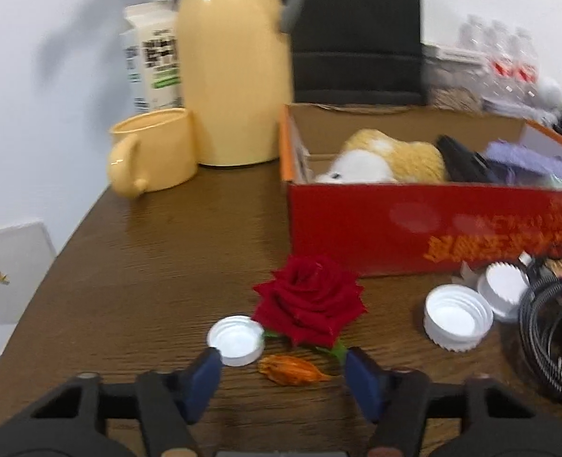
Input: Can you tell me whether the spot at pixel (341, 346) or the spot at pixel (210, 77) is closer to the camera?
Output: the spot at pixel (341, 346)
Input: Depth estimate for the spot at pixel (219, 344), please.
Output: 18.2 cm
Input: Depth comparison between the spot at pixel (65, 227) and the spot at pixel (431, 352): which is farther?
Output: the spot at pixel (65, 227)
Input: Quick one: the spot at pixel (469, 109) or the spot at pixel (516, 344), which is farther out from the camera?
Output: the spot at pixel (469, 109)
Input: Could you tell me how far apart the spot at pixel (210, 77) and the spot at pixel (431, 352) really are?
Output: 34.9 cm
